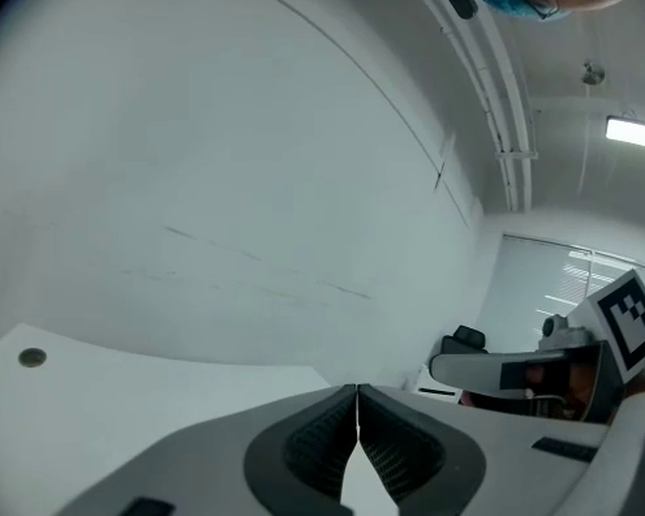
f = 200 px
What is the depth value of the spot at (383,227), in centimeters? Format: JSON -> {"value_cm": 106.3}
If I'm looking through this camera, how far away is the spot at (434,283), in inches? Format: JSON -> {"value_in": 58.1}
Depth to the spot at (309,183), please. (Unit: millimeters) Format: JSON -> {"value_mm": 806}
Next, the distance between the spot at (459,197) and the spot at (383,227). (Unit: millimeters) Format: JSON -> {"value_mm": 1126}
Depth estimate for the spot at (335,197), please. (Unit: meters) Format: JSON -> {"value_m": 0.878}
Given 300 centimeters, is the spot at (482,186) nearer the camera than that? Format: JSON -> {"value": true}
